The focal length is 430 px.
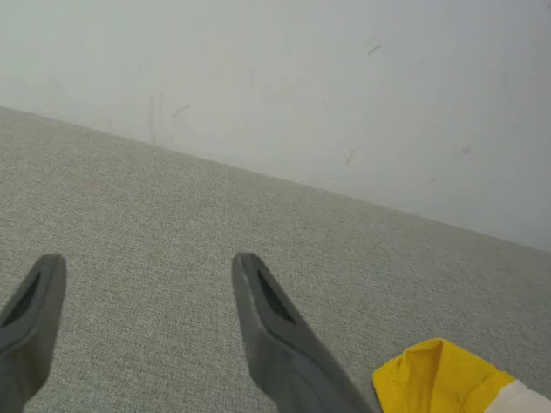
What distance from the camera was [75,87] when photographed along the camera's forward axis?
0.547m

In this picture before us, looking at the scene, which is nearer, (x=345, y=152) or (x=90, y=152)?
(x=90, y=152)

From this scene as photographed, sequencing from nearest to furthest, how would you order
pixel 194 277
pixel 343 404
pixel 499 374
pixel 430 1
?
1. pixel 343 404
2. pixel 499 374
3. pixel 194 277
4. pixel 430 1

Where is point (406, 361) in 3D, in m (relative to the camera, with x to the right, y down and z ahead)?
(0.063, 0.077, 0.238)

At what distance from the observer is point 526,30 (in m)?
0.521

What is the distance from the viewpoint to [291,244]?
340 mm

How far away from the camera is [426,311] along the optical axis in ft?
1.042

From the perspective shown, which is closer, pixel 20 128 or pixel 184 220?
pixel 184 220

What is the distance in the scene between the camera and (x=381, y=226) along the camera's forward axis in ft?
1.379

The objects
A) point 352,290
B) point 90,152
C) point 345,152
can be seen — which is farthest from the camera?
point 345,152

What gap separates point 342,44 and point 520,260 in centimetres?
28.5

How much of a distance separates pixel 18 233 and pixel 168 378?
0.138 metres

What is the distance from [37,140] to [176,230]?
0.615 ft

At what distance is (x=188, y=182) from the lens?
385 millimetres

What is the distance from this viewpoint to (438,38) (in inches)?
20.63

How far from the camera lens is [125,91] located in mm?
552

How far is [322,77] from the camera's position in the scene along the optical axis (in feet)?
1.792

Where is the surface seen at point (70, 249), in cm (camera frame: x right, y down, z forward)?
(-12.8, 2.8, 25.4)

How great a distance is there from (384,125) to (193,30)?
0.261 meters

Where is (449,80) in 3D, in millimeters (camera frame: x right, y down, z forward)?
(192, -144, 549)

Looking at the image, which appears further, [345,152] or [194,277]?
[345,152]

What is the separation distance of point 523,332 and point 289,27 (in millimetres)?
372

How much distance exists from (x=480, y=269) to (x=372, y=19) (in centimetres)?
28.6
